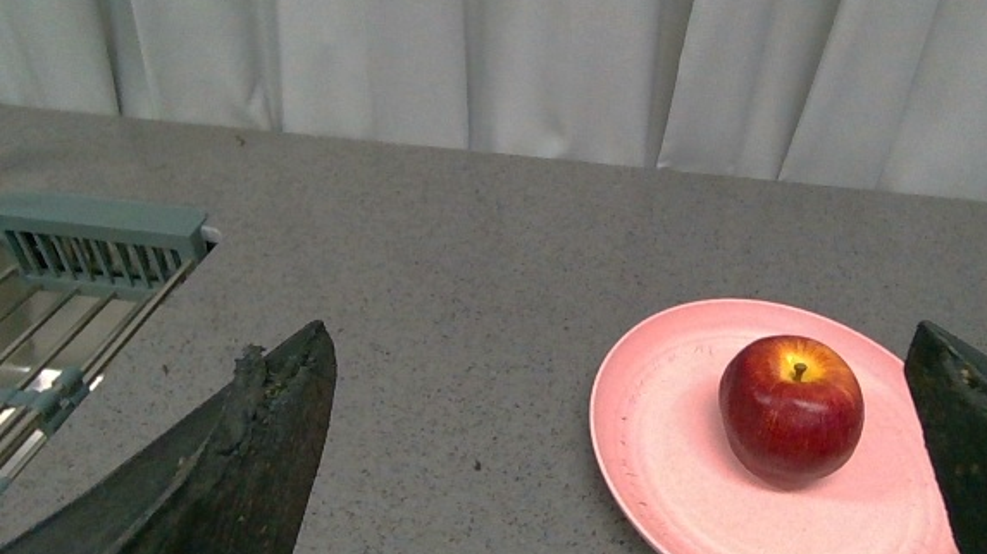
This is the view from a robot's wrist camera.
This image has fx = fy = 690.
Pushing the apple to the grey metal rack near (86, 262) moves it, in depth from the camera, farther
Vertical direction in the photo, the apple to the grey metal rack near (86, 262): up.
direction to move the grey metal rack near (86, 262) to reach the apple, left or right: right
